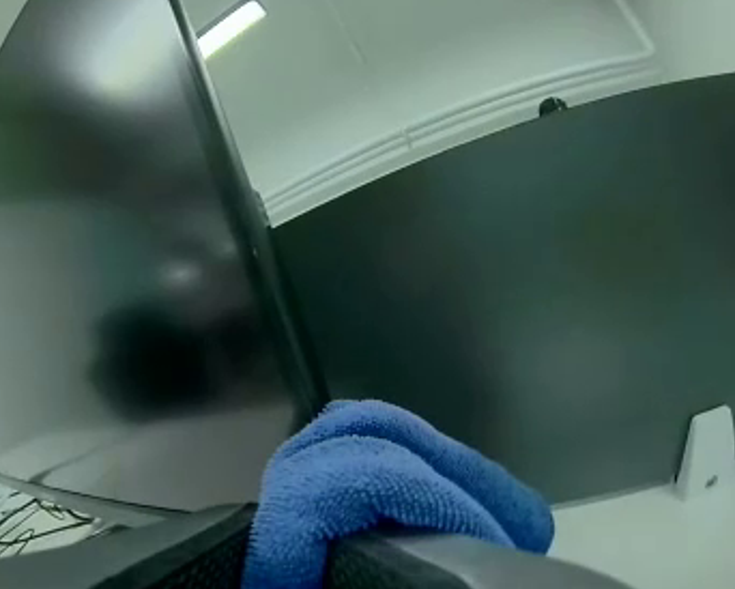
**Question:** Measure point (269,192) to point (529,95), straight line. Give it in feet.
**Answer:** Roughly 7.6ft in a straight line.

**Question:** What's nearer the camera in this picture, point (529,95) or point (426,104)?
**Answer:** Looks like point (529,95).

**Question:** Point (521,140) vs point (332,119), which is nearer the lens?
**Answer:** Pretty sure it's point (521,140).

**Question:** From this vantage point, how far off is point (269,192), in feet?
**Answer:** The depth is 9.6ft.

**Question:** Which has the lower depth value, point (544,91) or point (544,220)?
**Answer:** The closer one is point (544,220).

